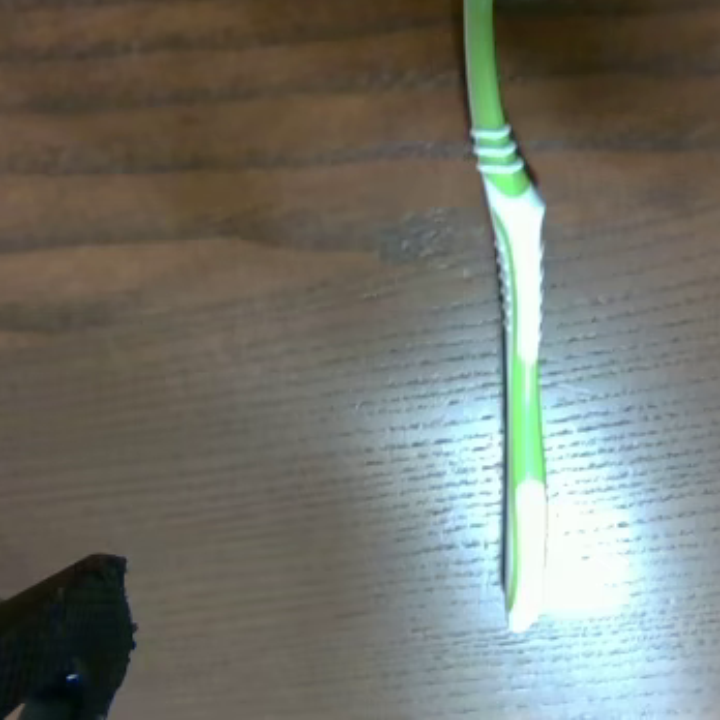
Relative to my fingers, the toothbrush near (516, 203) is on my right.
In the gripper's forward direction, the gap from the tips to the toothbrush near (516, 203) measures 7 cm.
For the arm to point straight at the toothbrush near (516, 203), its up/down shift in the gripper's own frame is 4 cm up.
